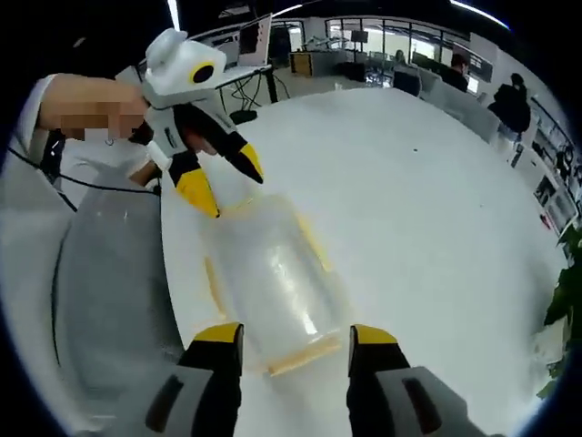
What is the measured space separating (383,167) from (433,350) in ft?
1.114

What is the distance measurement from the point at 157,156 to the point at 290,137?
362mm

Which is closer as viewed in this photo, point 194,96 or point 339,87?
point 194,96

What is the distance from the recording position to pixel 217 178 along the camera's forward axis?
369 millimetres

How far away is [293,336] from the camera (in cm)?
20.0

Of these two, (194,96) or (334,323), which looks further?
(334,323)

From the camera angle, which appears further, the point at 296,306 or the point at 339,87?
the point at 339,87

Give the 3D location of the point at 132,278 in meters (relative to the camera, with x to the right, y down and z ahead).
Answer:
(-0.254, 0.073, 0.220)

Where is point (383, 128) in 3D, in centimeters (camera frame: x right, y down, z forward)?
(25.7, -29.1, 43.8)

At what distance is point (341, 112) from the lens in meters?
0.505

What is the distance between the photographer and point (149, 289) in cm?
23.8

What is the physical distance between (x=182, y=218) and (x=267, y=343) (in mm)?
270

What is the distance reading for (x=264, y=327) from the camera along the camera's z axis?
0.209 m

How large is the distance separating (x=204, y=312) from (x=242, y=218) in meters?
0.157

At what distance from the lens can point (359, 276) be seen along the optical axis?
232mm

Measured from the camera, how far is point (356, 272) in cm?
23.6

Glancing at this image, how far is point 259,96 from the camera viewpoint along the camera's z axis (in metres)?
2.507
